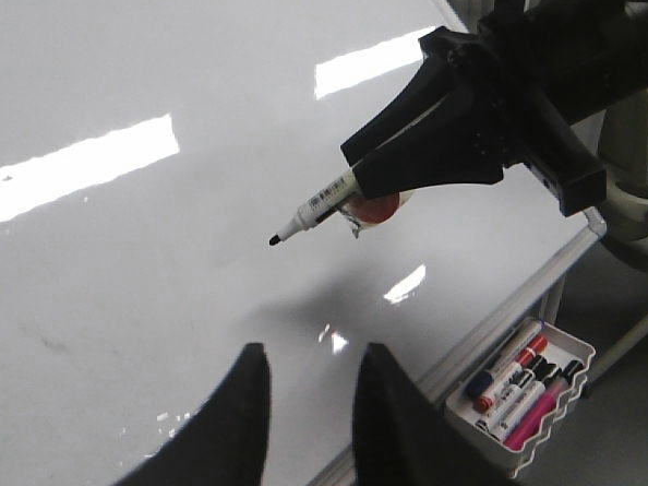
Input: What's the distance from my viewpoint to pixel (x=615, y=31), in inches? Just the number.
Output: 9.4
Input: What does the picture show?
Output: A black robotic gripper holds a marker in front of a whiteboard, with more markers in a tray below.
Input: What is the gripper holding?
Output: The black gripper at the upper right is holding a marker with a black tip.
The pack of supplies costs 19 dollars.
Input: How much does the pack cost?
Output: The pack costs 19 dollars.
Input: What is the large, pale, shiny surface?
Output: A whiteboard.
